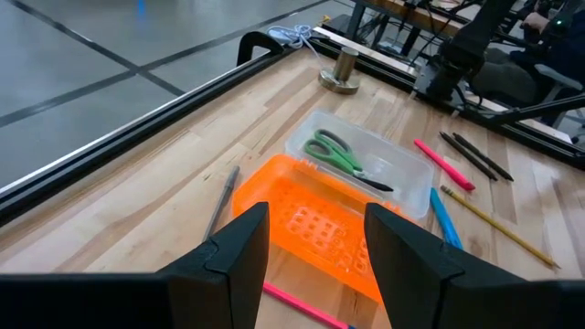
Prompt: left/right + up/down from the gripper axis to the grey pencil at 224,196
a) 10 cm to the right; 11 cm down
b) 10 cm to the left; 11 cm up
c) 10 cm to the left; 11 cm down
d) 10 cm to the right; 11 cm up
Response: c

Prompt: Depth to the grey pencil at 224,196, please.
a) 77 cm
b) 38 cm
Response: b

